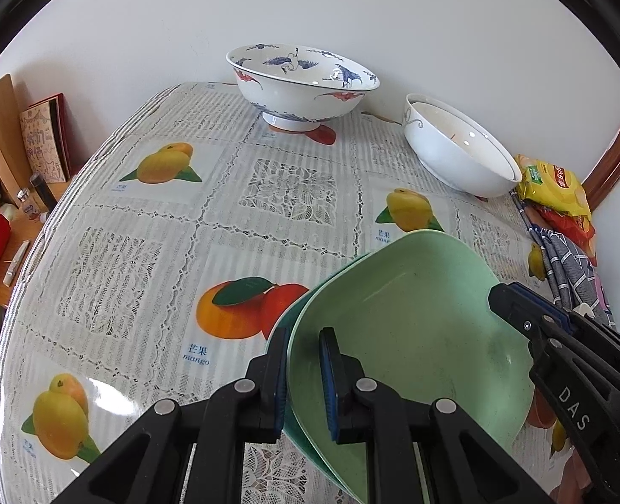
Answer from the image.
Q: Work out how far the spot at (x=243, y=61) is from the spot at (x=86, y=183).
A: 11 centimeters B: 23 centimeters C: 51 centimeters D: 111 centimeters
A: B
Q: Need depth of the spot at (x=294, y=138) from the camera.
A: 15 centimeters B: 8 centimeters C: 28 centimeters D: 52 centimeters
A: C
Q: From the spot at (x=358, y=348), how far is the spot at (x=312, y=63)?
A: 52 centimeters B: 26 centimeters C: 19 centimeters D: 37 centimeters
A: D
